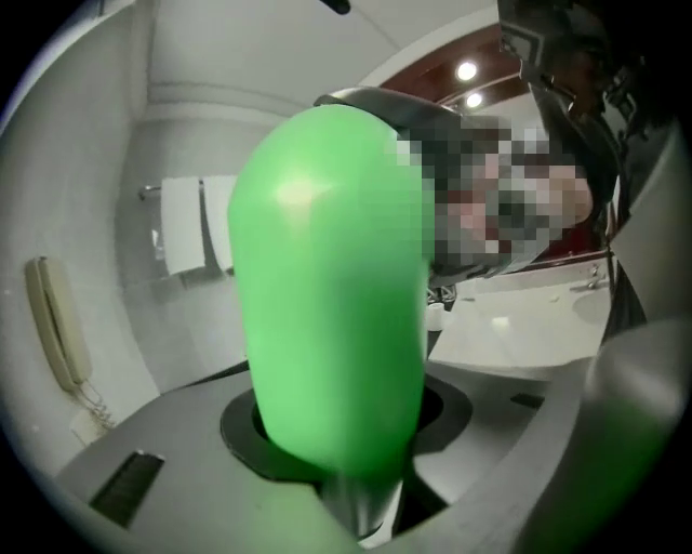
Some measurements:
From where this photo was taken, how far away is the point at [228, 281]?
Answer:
56.5 centimeters
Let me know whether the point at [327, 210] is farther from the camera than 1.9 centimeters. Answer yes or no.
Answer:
Yes
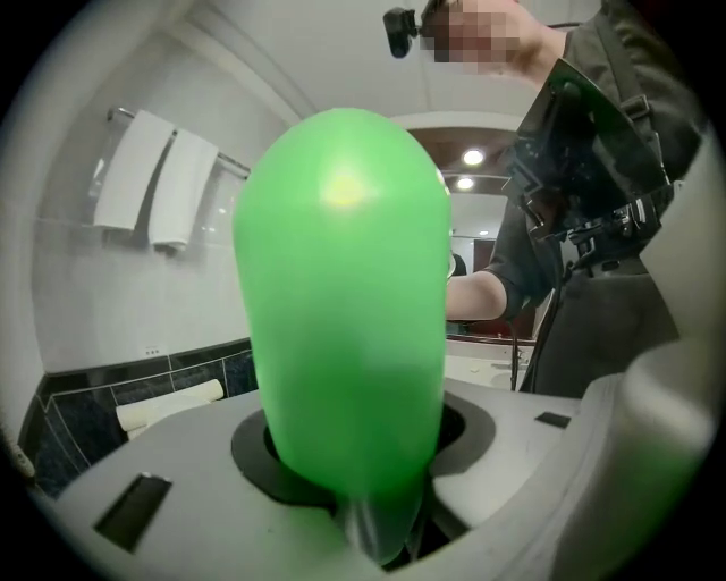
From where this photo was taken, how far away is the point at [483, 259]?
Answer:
202.6 centimeters
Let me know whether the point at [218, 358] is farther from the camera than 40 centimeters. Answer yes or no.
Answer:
Yes
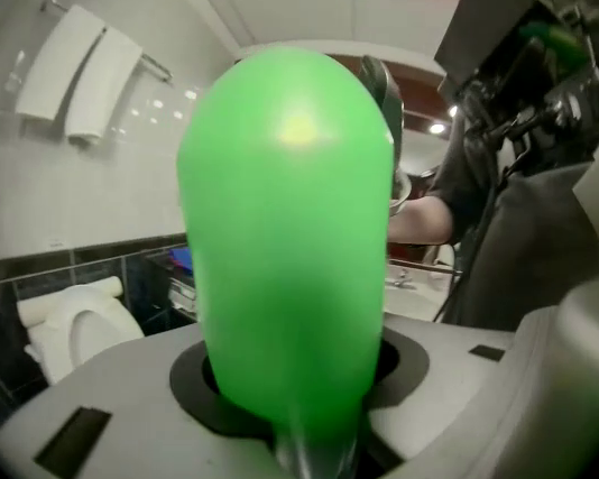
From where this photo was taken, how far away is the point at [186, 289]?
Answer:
62.9 centimeters
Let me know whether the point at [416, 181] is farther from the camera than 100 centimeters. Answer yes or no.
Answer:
Yes
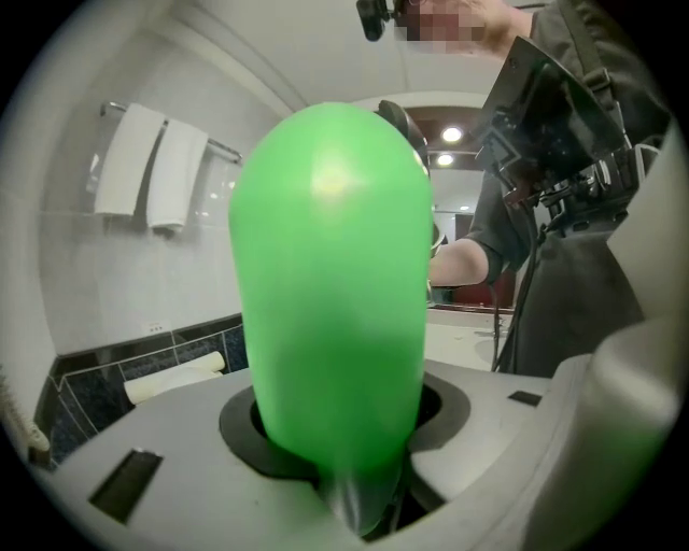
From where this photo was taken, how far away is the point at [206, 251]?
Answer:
55.3 centimeters
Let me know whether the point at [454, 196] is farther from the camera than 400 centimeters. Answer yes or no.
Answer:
No
